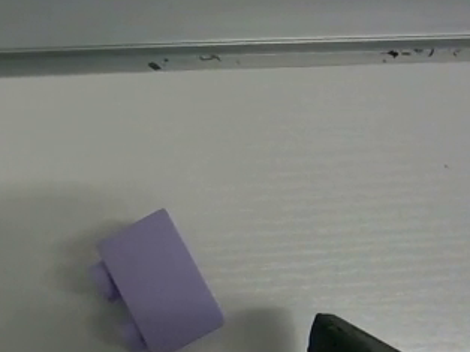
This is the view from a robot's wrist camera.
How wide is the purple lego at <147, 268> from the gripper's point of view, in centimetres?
2 centimetres.
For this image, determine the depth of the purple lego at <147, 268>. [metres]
0.14 metres.
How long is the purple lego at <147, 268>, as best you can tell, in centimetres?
3 centimetres.
